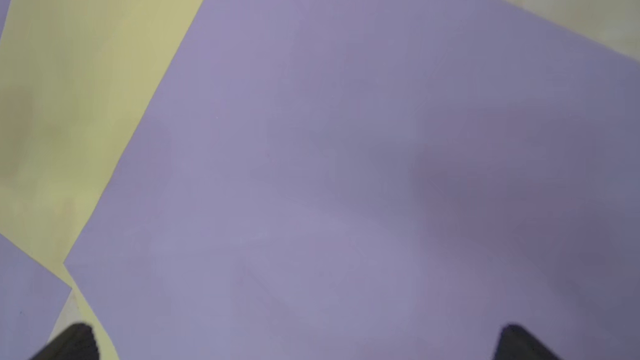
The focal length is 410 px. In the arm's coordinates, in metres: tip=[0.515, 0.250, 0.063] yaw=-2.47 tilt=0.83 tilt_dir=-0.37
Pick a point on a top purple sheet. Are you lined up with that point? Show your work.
Top purple sheet: pixel (402, 170)
Where the gripper would land if lowered straight down: (368, 317)
Error right in the picture: about 0.013 m
Error up in the picture: about 0.044 m
Picture right, in the arm's axes = (cos(yaw), sin(yaw)) = (cos(-2.47), sin(-2.47)) = (-0.783, -0.622)
Picture up, in the arm's axes = (-sin(yaw), cos(yaw)) = (0.622, -0.783)
Move = error right * picture right + error up * picture up = 0.013 * (-0.783, -0.622) + 0.044 * (0.622, -0.783) = (0.017, -0.043) m
New position = tip + move = (0.515, 0.250) + (0.017, -0.043) = (0.532, 0.207) m
Distance to move = sqrt(0.017^2 + (-0.043)^2) = 0.046 m
Lined up (within 0.02 m)? 0.046 >= 0.02, so no
